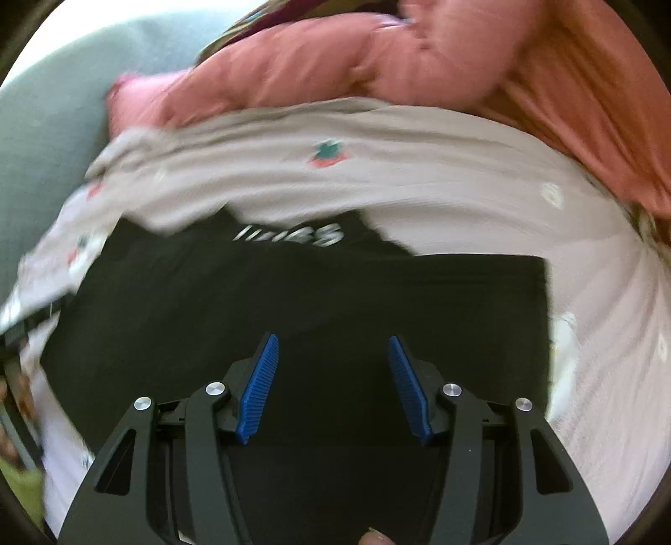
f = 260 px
Depth reading at the point at (203, 120)?
Answer: 38.1 cm.
From this vantage point, how far off is the point at (313, 86)?
Answer: 32.9 cm.
Give the depth of the point at (326, 141) relative to the camera.
Answer: 31.1 cm.
Is the point at (180, 290) out past 30 cm from the camera?
Answer: No.
What is the distance between the camera and the point at (511, 362)?
Answer: 12.1 cm.
